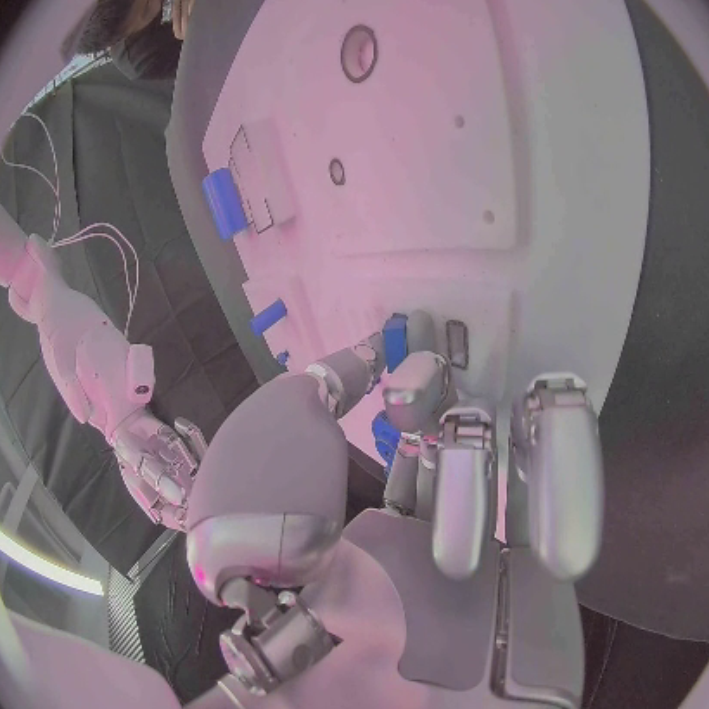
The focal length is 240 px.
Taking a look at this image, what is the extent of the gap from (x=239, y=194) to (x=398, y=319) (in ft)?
0.677

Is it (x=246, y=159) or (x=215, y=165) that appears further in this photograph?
(x=215, y=165)

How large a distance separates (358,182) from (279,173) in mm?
81

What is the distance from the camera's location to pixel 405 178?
0.093 m

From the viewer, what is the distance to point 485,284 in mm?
93

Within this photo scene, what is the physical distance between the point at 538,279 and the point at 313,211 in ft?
0.453

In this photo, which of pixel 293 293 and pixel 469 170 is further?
pixel 293 293

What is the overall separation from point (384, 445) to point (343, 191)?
17.4 cm

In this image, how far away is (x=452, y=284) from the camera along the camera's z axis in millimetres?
104

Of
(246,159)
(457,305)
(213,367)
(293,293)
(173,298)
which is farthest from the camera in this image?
(213,367)

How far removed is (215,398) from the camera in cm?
112.9

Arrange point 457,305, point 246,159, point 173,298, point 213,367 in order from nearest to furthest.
point 457,305 < point 246,159 < point 173,298 < point 213,367

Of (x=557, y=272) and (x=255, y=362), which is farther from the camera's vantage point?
(x=255, y=362)

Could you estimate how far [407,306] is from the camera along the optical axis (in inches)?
5.14

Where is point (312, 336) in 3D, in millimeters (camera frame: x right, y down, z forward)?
(-43, -15, 238)

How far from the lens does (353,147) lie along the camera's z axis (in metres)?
0.103

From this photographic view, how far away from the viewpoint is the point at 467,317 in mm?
104

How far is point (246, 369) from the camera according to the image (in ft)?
4.148

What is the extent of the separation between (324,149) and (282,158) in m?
0.052

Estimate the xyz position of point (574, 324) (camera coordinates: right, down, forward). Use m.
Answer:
(0.090, -0.012, 0.070)

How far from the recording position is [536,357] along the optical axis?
90 mm

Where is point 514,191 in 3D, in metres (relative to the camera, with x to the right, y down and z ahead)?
(0.055, -0.048, 0.065)

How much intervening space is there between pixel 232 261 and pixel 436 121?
37.3 centimetres
